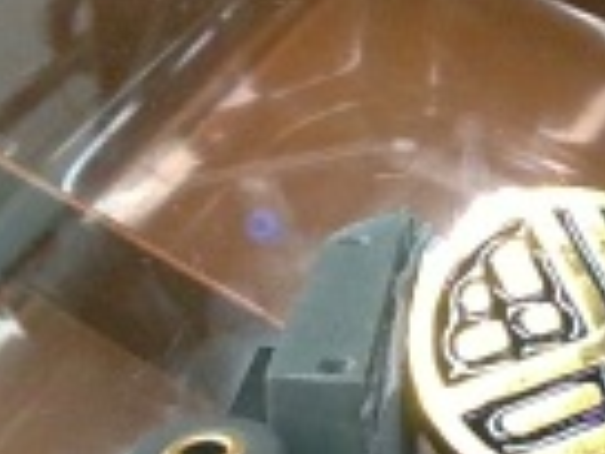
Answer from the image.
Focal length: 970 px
Comparing the point at <162, 287> with the gold coin seen at <580, 371>, the object at greater depth is the point at <162, 287>.
The Euclidean distance from the gold coin seen at <580, 371> to the point at <33, 95> measures 0.146 meters.
The point at <326, 198> and the point at <162, 287> are 0.058 meters apart.
The distance from the camera to the point at <6, 37> comes out to 0.192 meters.
By my estimate, the point at <6, 126> is 0.201 meters from the camera.
From the lens, the point at <237, 91> is about 0.220 meters away.
From where the picture was taken, the point at <326, 198> is about 0.203 meters away.
